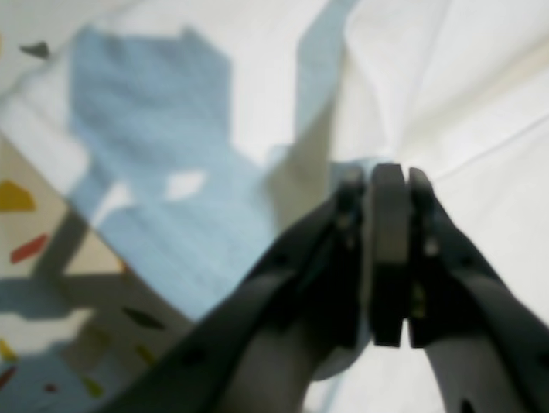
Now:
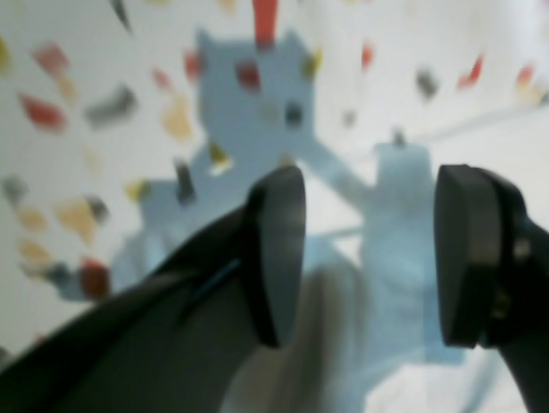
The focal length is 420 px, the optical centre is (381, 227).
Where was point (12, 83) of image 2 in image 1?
out of view
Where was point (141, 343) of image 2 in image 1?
on the gripper
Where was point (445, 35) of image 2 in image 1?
out of view
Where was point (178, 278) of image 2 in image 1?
on the gripper
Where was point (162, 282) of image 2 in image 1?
on the gripper
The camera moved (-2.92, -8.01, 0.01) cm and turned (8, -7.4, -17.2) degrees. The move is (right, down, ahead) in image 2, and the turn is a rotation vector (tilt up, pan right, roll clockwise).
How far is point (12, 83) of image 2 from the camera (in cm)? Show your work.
Match in image 1: out of view, so can't triangulate
Depth by eye: about 14.9 cm
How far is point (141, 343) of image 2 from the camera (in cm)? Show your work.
Match in image 1: it moves with the camera, so can't triangulate
Depth by eye: about 6.2 cm
